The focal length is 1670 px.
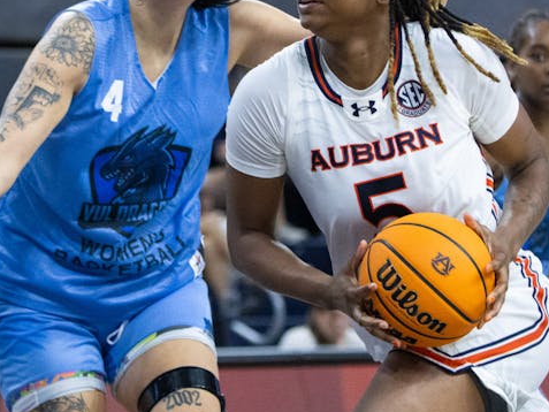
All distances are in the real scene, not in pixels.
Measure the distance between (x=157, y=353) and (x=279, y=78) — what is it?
31.3 inches

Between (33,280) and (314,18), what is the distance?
104 centimetres

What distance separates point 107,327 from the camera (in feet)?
14.6

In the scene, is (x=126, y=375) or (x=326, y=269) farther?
(x=326, y=269)

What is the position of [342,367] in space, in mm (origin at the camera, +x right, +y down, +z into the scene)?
(341, 813, 8394)

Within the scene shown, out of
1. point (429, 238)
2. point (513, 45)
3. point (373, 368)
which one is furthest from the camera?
point (373, 368)

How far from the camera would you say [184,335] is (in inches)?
174

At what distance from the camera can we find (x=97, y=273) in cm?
442

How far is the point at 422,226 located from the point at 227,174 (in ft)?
2.09

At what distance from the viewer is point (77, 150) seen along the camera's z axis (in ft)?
14.1

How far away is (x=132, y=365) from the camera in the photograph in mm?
4412

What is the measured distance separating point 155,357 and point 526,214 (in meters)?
1.03

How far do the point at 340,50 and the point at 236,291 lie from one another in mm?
7239

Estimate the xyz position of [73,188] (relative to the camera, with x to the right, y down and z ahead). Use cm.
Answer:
(-53, -5, 435)

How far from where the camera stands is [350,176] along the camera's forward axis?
4.14 metres

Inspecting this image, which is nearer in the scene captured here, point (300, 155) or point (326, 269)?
point (300, 155)

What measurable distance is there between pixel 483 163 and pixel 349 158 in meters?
0.39

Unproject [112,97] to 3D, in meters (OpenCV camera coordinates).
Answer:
(-0.42, -0.28, 4.32)

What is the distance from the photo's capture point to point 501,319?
4.13m

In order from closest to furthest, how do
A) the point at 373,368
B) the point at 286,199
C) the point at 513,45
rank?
the point at 513,45
the point at 373,368
the point at 286,199

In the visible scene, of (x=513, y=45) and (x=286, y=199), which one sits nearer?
(x=513, y=45)

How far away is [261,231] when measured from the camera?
436cm

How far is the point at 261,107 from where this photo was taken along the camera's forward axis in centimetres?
419
